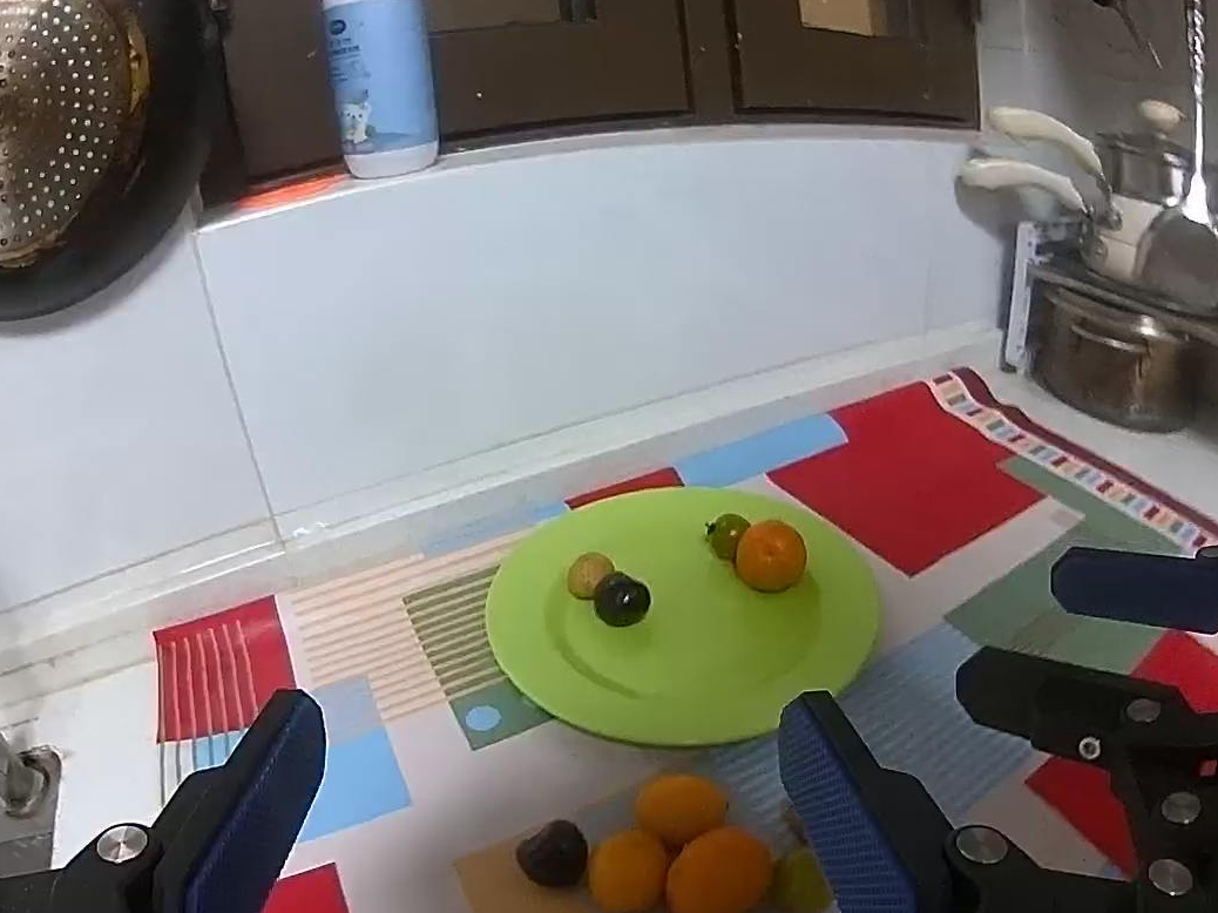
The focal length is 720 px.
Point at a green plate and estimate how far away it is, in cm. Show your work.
Location: (719, 654)
Endpoints: (486, 617), (878, 617)
Apparent size = 878 − 486 = 392 px
Real size ≈ 21.4 cm
Depth = focal length × real size ÷ apparent size = 720 × 21.4 ÷ 392 = 39.3 cm
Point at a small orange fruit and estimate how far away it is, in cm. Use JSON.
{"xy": [628, 865], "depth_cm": 24.7}
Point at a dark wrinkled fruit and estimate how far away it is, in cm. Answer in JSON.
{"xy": [549, 854], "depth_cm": 26.1}
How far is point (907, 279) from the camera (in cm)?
57.1
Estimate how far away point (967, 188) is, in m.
0.55
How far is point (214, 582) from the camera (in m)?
0.42
